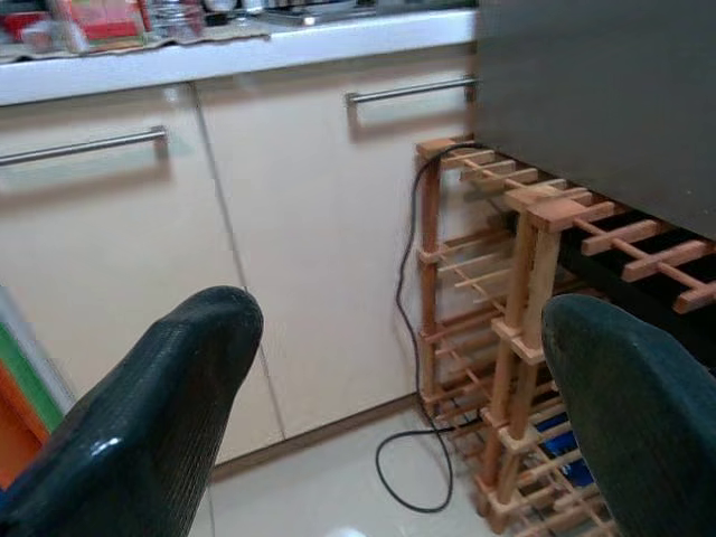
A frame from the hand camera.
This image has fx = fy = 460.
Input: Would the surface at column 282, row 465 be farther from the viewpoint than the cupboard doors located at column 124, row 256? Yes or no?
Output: Yes
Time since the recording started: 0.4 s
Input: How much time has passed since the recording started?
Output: 0.4 s have passed since the recording started.
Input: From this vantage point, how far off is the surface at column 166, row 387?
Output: Approx. 6.4 centimetres
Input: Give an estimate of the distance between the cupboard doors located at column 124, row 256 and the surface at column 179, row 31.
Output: Approx. 29.2 centimetres
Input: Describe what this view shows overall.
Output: Two dark gripper fingers reach in from the lower corners in front of pale cabinets with metal bar handles and a light countertop. On the right, slatted wooden racks stand on a shiny tiled floor, below a large grey panel. A dark cable hangs down from the rack and loops on the floor.
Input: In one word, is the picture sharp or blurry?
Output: Blurry
